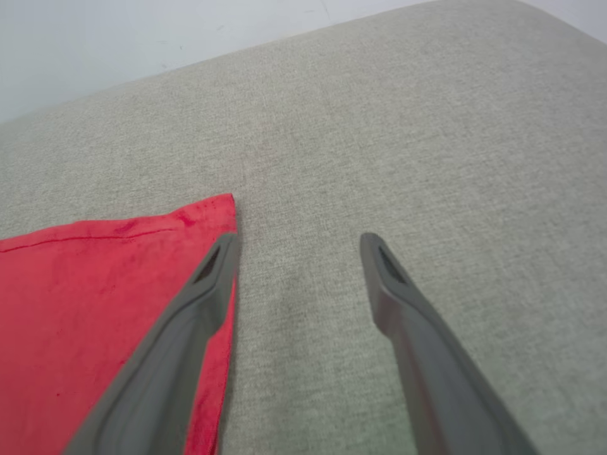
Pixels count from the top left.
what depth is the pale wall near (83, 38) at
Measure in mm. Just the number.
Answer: 435
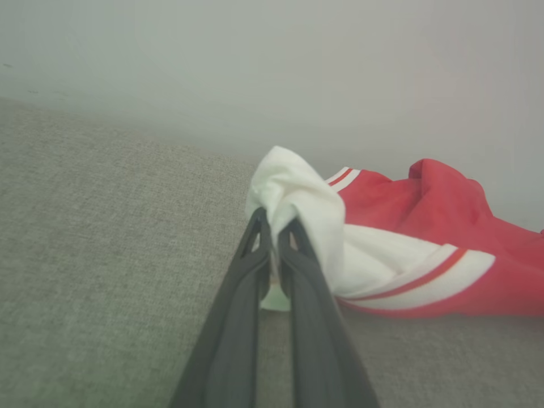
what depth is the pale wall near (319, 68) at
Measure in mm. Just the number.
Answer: 324
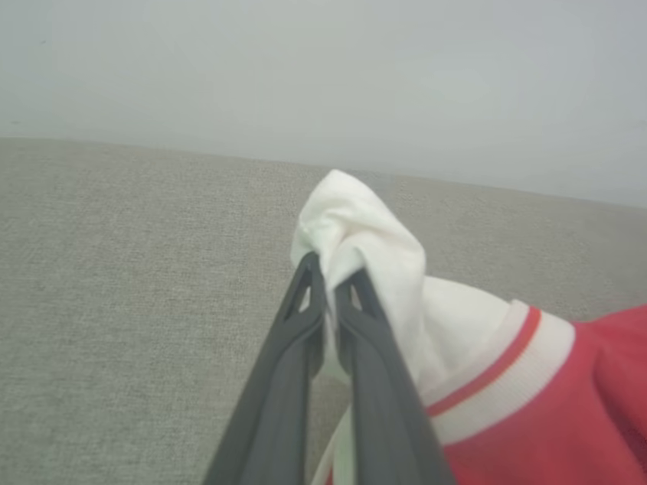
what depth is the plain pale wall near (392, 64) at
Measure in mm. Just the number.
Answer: 479
